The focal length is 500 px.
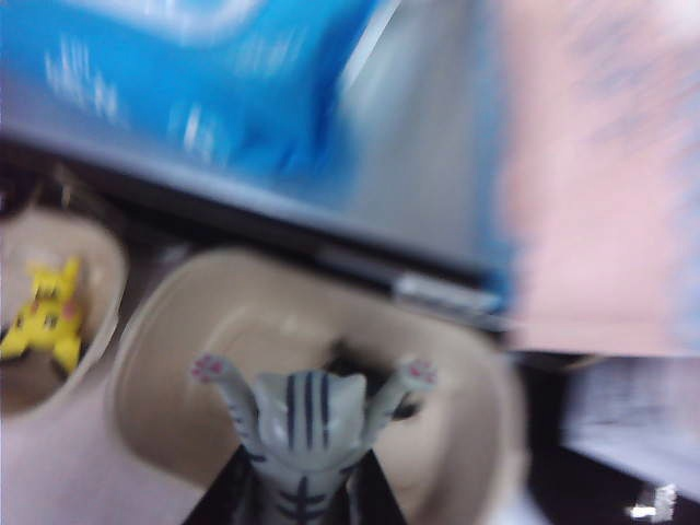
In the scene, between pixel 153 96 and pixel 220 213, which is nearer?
pixel 153 96

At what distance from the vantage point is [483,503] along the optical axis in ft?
0.69

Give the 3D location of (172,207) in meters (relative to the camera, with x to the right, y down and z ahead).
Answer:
(-0.077, -0.022, 0.208)

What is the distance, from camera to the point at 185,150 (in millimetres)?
196

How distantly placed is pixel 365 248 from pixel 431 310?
0.06 m

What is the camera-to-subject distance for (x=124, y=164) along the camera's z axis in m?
0.21

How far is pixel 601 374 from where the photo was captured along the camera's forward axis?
208 millimetres

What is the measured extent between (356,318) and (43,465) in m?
0.19

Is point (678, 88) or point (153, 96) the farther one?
point (153, 96)

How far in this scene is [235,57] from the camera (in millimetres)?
163

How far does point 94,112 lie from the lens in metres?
0.20

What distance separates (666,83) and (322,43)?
10.3cm

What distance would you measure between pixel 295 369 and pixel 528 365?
0.12 meters

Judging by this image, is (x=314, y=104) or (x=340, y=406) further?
(x=314, y=104)

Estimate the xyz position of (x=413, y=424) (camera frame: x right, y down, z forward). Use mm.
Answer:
(31, 87, 265)

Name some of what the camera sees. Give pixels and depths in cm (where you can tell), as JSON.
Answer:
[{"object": "small dark doll", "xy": [352, 372]}, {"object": "yellow doll", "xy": [44, 317], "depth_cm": 28.5}, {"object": "grey striped cat doll", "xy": [304, 428], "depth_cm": 8.4}]

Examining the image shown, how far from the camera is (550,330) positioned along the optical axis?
0.447 ft

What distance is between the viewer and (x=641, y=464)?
0.20 meters
